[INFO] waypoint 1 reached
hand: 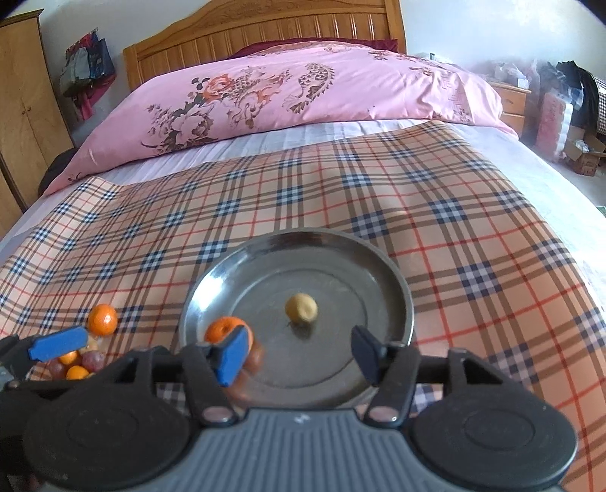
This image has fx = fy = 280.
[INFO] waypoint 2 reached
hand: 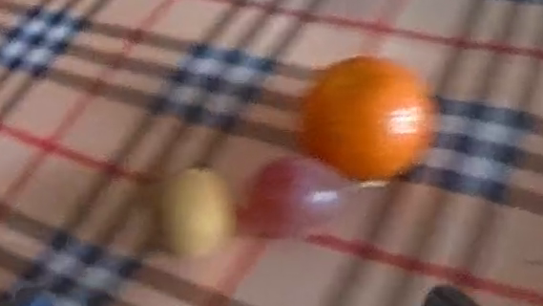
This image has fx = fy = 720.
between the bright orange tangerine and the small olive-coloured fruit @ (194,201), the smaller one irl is the small olive-coloured fruit.
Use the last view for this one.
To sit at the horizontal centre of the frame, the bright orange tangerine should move left.
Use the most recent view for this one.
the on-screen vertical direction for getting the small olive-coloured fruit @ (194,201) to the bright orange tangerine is up
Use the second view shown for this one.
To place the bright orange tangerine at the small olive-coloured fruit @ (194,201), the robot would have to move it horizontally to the left in the image.
